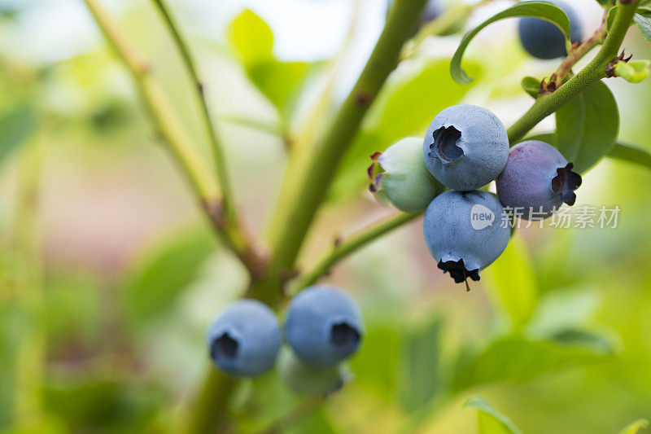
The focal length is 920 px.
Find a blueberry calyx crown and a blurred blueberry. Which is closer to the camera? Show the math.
Blueberry calyx crown: pixel (566, 183), depth: about 15.1 cm
Blurred blueberry: pixel (323, 326), depth: about 18.0 cm
Compare the depths: 15.1 < 18.0
Answer: blueberry calyx crown
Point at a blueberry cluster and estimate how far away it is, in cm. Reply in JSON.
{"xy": [466, 171], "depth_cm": 14.7}
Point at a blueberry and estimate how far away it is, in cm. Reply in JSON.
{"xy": [465, 232], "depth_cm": 14.7}
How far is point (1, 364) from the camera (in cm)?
29.0
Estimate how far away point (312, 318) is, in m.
0.182
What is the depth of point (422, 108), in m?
0.232
